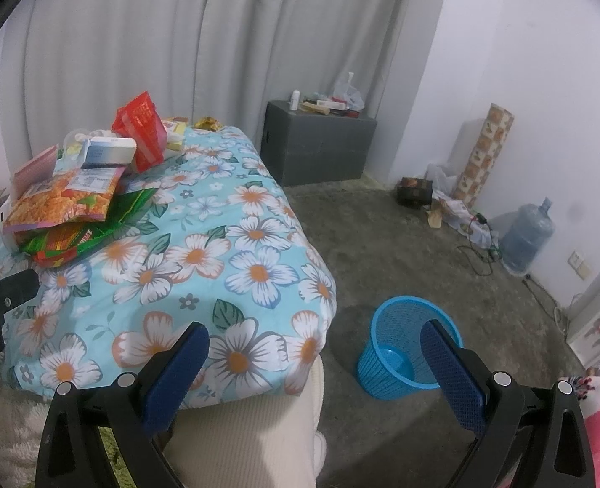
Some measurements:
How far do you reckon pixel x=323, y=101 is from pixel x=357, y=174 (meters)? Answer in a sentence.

My estimate is 0.50 m.

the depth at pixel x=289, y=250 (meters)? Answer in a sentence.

The camera is 0.26 m from pixel x=289, y=250.

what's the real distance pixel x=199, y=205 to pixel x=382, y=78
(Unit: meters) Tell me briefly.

Around 1.59 m, point to point.

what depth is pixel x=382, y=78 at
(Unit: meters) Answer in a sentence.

It's 1.36 m away.

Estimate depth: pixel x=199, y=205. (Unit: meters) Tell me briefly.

0.29 m or so.

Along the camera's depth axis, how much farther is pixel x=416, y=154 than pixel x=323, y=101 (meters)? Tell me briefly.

0.20 m, approximately.

